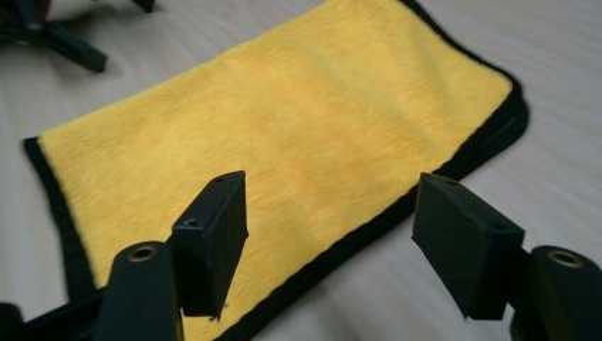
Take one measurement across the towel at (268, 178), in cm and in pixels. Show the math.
True span ≈ 31.4 cm
Endpoints: (65, 273), (501, 70)
Span in pixels = √((501 − 65)² + (273 − 70)²) = 481 px
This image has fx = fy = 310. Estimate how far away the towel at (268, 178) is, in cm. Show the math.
Depth = focal length × true span ÷ span in pixels = 310 × 31.4 ÷ 481 = 20.2 cm
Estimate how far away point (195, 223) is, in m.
0.07
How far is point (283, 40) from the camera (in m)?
0.25
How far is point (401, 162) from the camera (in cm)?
18.6
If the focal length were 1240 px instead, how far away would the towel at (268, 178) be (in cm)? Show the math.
Depth = focal length × true span ÷ span in pixels = 1240 × 31.4 ÷ 481 = 80.9 cm
